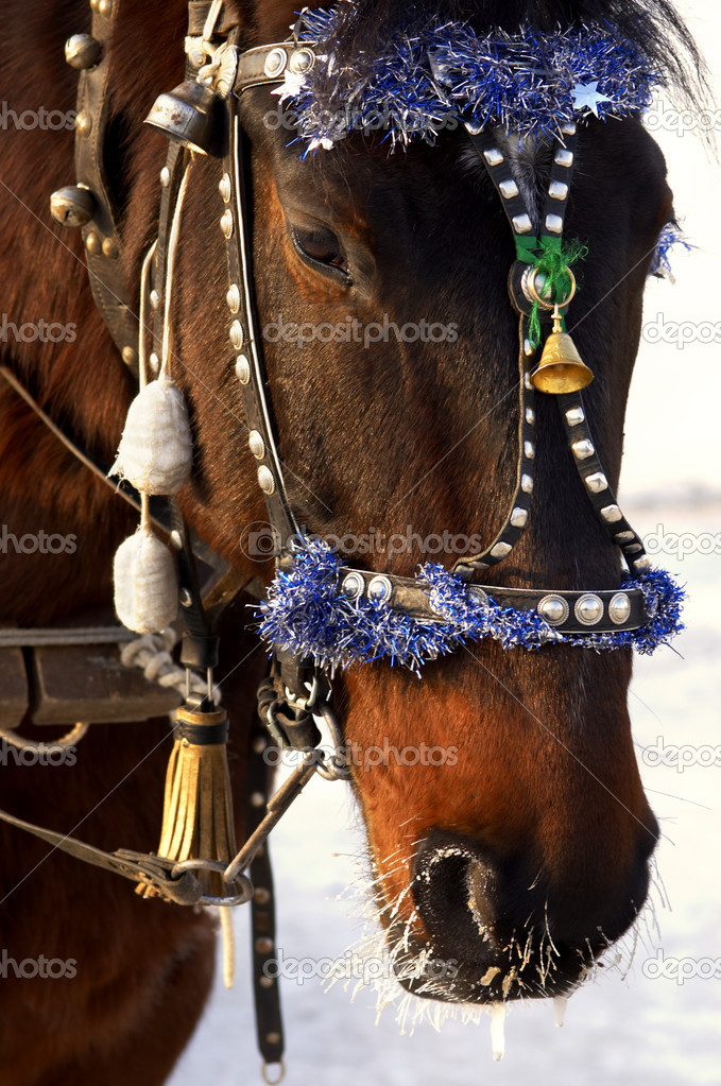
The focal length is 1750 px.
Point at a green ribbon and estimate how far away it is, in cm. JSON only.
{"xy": [549, 269], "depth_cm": 86.1}
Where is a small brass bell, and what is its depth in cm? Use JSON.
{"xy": [561, 364], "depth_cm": 85.7}
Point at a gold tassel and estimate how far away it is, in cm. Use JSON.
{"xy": [198, 797], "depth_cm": 108.0}
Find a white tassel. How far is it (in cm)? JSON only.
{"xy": [156, 440], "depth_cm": 97.6}
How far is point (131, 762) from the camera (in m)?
1.209
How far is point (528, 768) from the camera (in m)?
0.859
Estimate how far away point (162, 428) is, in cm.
97.7
